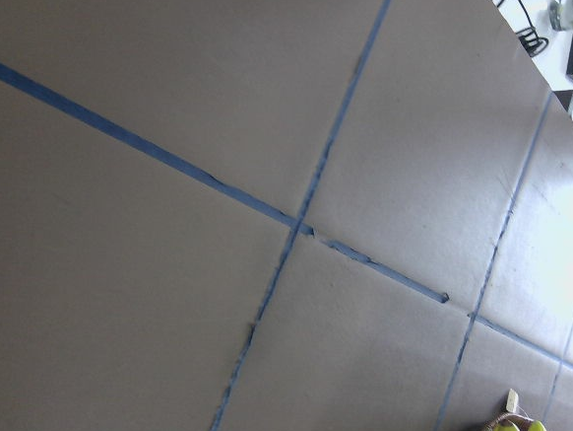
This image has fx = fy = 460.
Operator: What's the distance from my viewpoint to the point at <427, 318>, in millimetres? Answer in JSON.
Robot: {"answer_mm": 627}
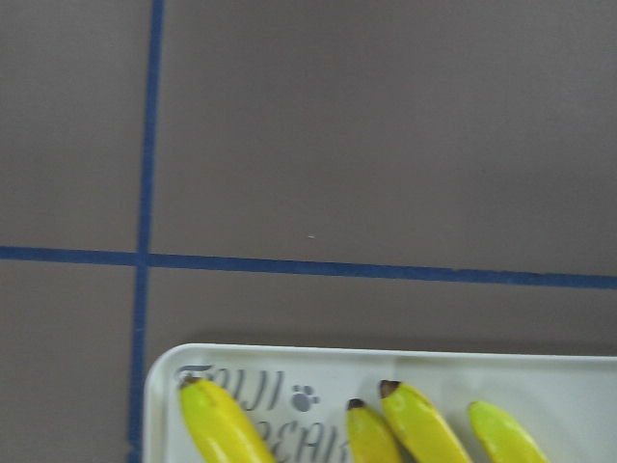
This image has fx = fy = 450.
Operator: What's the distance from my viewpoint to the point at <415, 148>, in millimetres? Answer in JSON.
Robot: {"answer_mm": 362}
